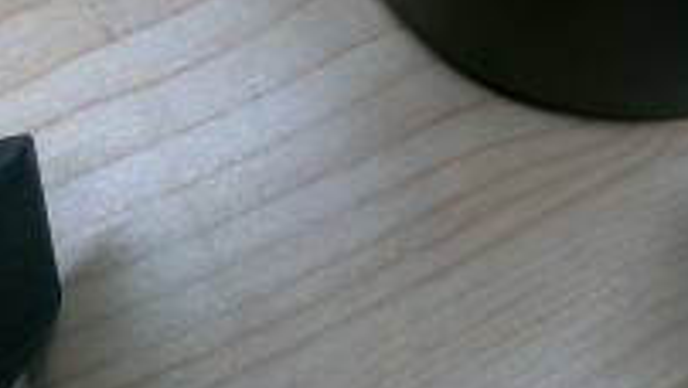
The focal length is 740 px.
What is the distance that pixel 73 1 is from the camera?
0.112 metres

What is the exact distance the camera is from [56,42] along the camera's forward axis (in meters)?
0.110

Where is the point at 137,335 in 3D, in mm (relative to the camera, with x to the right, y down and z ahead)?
(-26, 18, 93)

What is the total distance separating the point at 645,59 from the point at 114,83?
2.82 inches

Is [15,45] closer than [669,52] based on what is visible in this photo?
No

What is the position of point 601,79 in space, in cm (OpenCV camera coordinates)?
(3.3, -1.4, 9.2)

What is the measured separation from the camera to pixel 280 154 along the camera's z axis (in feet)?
0.335

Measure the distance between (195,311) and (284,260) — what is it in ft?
0.042

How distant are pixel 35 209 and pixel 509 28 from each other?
5.9cm

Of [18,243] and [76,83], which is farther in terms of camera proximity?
[76,83]

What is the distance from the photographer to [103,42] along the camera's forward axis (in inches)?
4.30

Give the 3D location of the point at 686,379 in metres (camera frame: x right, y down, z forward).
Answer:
(0.042, 0.023, 0.090)

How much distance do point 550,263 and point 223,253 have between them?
0.043 metres

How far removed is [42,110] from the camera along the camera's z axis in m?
0.105

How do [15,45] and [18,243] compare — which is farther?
[15,45]

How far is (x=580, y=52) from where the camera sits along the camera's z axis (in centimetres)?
8.8

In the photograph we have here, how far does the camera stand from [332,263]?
0.096 metres

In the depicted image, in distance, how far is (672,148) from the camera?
101 millimetres

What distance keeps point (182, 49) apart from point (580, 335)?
2.68 inches

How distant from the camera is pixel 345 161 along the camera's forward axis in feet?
0.333
